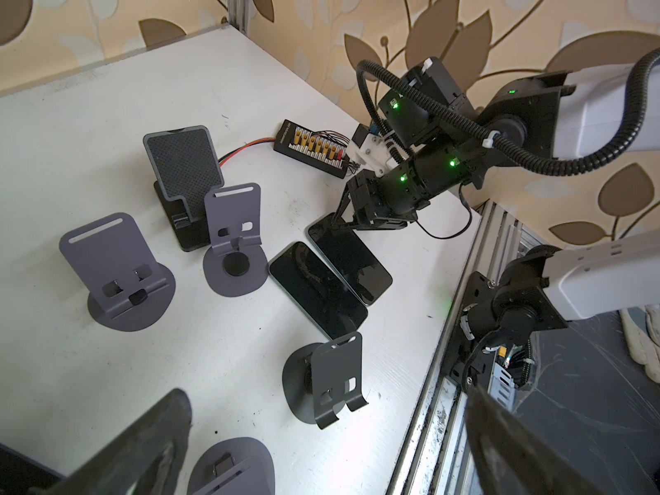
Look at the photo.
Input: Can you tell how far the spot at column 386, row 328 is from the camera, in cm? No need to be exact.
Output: It's roughly 40 centimeters from the lens.
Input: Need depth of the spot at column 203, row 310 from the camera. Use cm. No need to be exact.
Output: 34 centimeters or so.
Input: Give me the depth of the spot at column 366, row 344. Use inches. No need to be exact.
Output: Roughly 15 inches.
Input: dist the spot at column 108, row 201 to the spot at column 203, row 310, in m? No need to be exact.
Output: Best guess: 0.19 meters.
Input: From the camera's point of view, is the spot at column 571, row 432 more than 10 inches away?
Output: Yes
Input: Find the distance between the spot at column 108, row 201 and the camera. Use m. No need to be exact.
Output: 0.36 meters or so.
